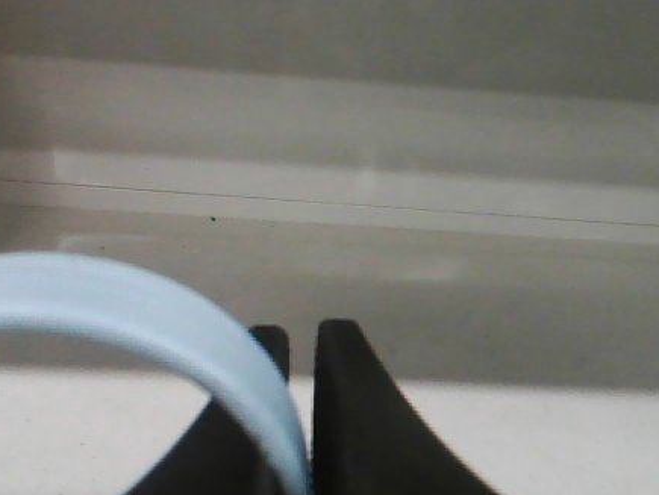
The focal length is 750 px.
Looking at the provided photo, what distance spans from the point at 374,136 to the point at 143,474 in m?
0.327

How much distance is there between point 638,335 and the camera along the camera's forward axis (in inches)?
21.35

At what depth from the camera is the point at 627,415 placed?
46.0 cm

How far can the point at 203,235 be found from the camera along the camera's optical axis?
58.0cm

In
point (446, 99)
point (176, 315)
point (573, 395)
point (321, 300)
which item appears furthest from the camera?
point (446, 99)

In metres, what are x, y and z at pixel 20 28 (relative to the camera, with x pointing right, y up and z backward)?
(-0.229, 0.163, -0.536)

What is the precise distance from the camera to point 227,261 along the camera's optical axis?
1.805ft

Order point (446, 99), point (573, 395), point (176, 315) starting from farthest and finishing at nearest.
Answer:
point (446, 99) → point (573, 395) → point (176, 315)

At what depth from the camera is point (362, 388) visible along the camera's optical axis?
9.5cm

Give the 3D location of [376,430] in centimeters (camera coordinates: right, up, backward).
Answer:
(0.5, -2.0, -8.5)

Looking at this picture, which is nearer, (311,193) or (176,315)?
(176,315)

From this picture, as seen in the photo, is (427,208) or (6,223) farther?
(427,208)

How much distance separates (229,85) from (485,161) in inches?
8.65

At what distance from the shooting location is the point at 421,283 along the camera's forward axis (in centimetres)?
56.2

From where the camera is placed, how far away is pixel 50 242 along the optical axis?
53.6cm

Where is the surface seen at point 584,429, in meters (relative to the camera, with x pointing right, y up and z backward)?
(0.145, -0.103, -0.443)

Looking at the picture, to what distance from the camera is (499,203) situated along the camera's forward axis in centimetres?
63.9

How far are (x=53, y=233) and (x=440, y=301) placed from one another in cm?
28.8

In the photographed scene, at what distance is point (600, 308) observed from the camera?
0.567m

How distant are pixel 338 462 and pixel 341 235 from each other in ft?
1.729

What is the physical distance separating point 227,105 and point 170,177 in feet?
0.269

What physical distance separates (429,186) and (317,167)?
3.81 inches

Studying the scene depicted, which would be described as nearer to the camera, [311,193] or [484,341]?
[484,341]
